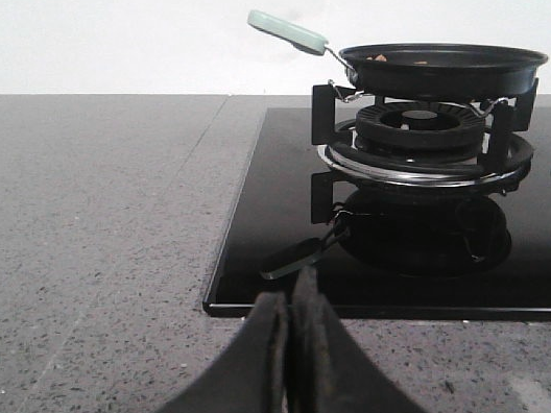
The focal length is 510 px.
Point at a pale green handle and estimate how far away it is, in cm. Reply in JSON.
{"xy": [307, 41], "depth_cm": 39.2}
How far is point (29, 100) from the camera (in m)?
0.68
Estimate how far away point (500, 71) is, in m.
0.35
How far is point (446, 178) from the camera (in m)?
0.38
